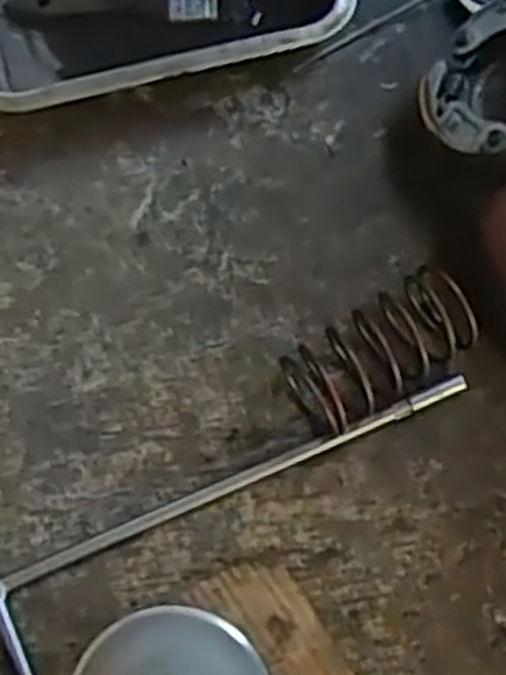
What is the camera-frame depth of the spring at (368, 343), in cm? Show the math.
Edges: (295, 408), (470, 301)
Real span parallel to the image plane ≈ 12.4 cm
Span in pixels = √((470 − 295)² + (408 − 301)²) = 205 px
Focal length ≈ 930 px
Depth = focal length × real span / span in pixels = 930 × 12.4 / 205 = 56.3 cm
